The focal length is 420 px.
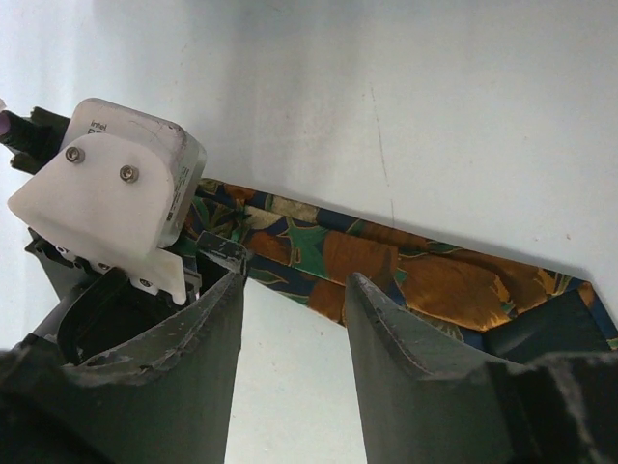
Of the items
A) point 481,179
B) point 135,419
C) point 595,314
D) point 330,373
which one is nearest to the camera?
point 135,419

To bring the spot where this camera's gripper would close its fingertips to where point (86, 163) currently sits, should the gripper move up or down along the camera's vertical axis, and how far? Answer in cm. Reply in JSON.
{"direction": "up", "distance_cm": 3.9}

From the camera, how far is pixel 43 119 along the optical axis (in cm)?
13.2

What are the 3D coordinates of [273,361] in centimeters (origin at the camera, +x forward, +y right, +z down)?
(30.6, -2.6, 9.5)

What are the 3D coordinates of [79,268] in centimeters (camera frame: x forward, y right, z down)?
(17.2, -9.7, 1.5)

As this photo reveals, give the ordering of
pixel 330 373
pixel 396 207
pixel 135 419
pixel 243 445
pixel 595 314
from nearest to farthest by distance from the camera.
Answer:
1. pixel 135 419
2. pixel 595 314
3. pixel 396 207
4. pixel 330 373
5. pixel 243 445

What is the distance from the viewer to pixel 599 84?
7.86 inches

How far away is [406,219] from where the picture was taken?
25.1cm

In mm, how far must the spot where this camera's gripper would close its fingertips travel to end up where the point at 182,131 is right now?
64

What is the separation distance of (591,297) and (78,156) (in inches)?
8.88

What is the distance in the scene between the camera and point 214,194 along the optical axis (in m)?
0.328

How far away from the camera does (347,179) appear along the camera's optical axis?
0.891 ft

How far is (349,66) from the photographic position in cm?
27.0

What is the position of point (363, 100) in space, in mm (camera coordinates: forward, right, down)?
(265, 34, -84)

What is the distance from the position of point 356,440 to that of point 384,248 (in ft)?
0.420

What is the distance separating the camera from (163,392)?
64 millimetres

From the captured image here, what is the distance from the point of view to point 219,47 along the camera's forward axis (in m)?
0.331

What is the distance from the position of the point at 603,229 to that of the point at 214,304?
0.188 meters

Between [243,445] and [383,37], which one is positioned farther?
[243,445]

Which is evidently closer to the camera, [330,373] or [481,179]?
[481,179]

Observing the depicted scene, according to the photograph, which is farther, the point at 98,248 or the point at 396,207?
the point at 396,207

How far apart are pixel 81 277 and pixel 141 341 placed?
0.111m

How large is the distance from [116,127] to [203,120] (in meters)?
0.222

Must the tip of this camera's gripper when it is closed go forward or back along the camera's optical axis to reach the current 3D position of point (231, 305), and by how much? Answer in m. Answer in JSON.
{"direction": "back", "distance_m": 0.025}

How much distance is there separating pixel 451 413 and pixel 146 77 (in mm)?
407

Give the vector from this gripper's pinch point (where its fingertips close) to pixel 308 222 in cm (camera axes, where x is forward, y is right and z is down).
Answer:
(12.8, 0.6, -2.4)

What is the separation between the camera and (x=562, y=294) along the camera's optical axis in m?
0.207
